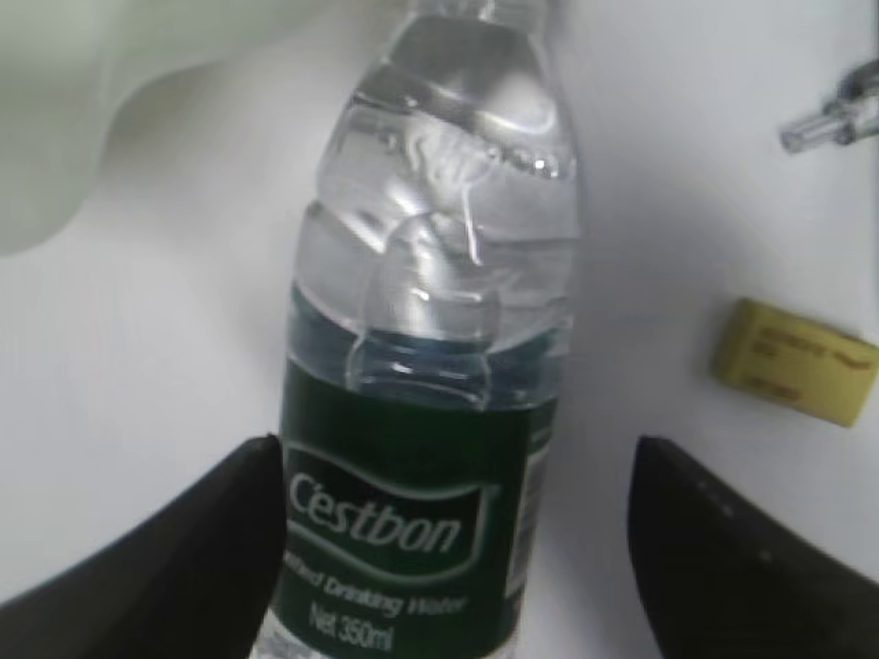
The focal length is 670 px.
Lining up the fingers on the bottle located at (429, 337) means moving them 0.5 cm to the left and 2.8 cm up.
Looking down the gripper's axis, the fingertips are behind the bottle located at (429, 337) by 1.0 cm.
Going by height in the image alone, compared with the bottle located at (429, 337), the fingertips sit lower.
